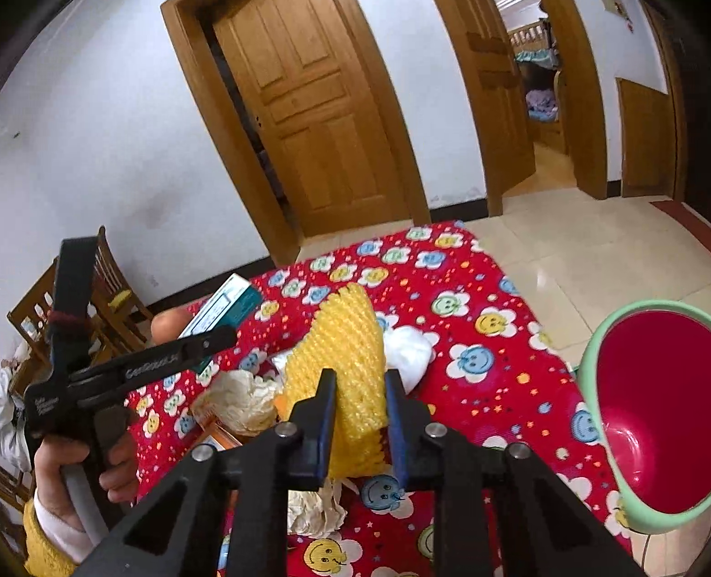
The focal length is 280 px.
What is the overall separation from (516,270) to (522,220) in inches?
18.72

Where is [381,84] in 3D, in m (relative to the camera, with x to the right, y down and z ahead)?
(0.119, -0.990, 1.087)

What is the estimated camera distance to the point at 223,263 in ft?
5.699

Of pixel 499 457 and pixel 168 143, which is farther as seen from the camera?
pixel 168 143

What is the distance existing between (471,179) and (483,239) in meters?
0.349

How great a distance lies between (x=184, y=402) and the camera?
26.6cm

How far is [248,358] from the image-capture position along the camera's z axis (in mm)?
293

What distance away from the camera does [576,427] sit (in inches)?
4.90

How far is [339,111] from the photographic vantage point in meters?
1.384

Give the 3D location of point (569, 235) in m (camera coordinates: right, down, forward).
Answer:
(1.101, -0.297, 1.121)

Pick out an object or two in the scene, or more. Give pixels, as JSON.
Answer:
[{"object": "bin", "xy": [654, 414]}, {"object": "yellow foam fruit net", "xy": [344, 341]}]

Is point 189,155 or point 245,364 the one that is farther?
point 189,155

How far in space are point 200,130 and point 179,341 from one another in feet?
5.185

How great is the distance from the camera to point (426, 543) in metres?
0.106

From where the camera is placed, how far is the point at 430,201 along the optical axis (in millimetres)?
1459

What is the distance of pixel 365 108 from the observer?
1.330 metres

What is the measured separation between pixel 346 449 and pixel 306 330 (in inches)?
8.21

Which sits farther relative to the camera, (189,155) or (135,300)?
(135,300)
